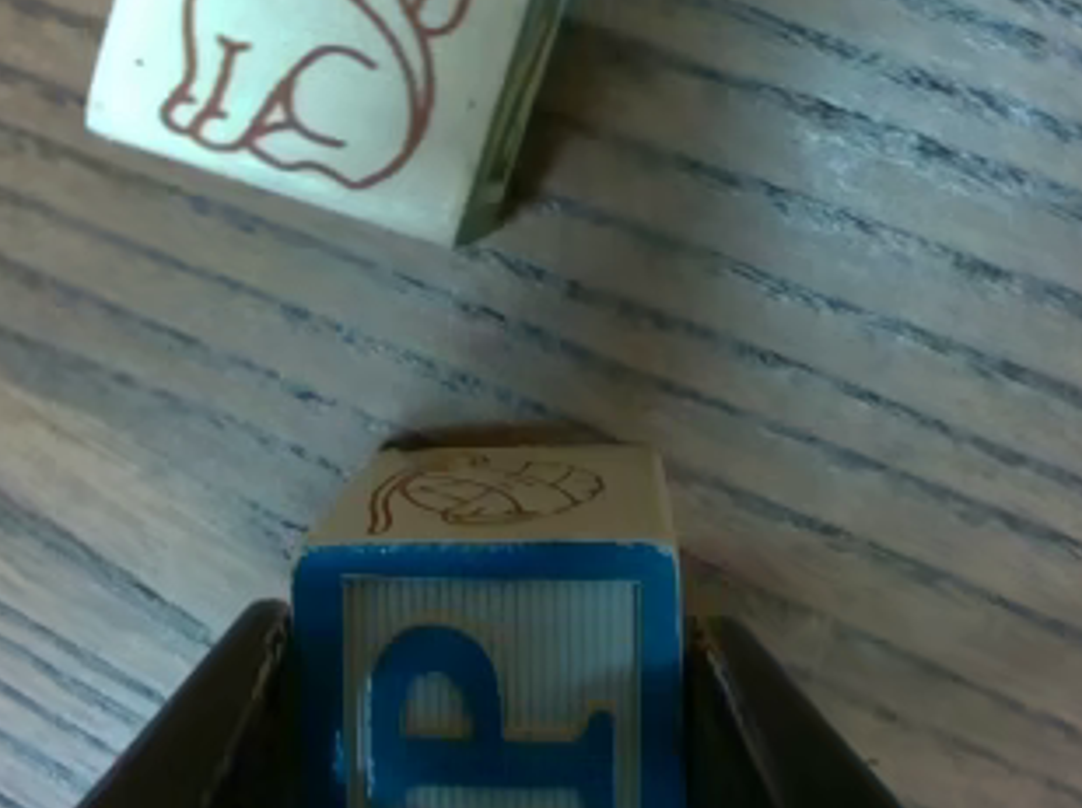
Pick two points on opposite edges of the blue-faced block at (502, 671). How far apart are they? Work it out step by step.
True size ≈ 2.8 cm
Edge pixels: (306, 671), (681, 671)
Size in the image = 681 - 306 = 375 px
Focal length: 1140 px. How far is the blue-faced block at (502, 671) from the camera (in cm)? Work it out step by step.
Distance from the camera = focal length * true size / size in the image = 1140 * 2.8 / 375 = 8.5 cm
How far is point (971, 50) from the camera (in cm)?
10.7
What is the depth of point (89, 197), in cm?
11.8
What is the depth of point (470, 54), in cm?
8.3
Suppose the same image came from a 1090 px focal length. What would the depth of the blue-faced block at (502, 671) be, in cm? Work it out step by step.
Distance from the camera = focal length * true size / size in the image = 1090 * 2.8 / 375 = 8.1 cm
